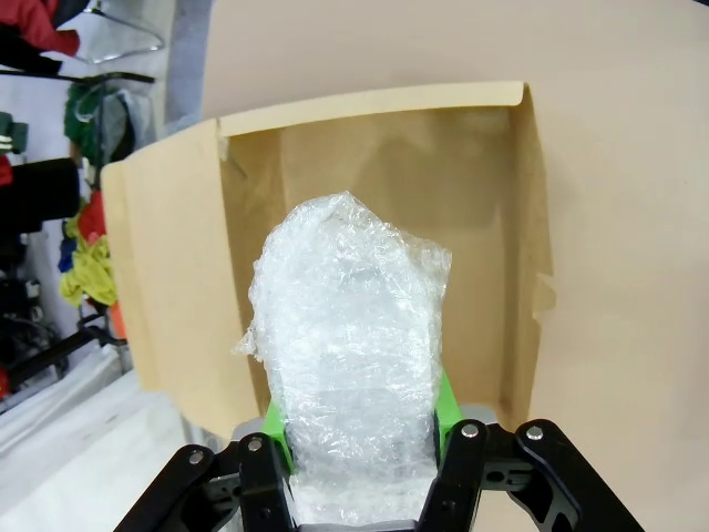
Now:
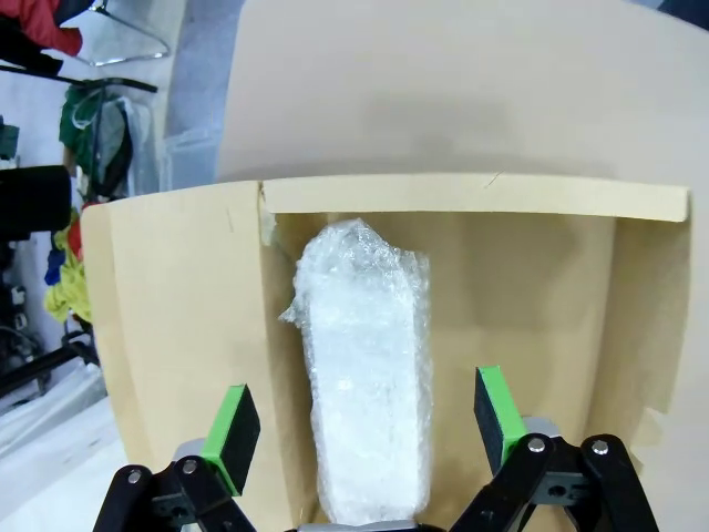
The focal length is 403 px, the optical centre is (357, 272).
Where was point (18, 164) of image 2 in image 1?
[25, 161]
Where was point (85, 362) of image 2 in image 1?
[101, 345]
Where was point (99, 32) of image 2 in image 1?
[95, 32]
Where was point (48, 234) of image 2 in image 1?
[59, 224]
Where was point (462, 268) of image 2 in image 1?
[385, 180]
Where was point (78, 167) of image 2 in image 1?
[84, 159]
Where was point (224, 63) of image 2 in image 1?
hidden
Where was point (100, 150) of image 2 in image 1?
[104, 140]
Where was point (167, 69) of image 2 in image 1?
[163, 60]
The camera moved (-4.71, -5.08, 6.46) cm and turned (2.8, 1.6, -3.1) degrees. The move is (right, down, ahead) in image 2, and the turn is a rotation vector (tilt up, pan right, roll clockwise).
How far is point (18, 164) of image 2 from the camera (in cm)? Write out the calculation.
Match in image 1: (25, 161)
Lens distortion: too large to triangulate
Depth ~ 152.6 cm
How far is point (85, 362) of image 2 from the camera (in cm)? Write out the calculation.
Match in image 1: (101, 345)
Lens distortion: too large to triangulate
Depth ~ 152.2 cm
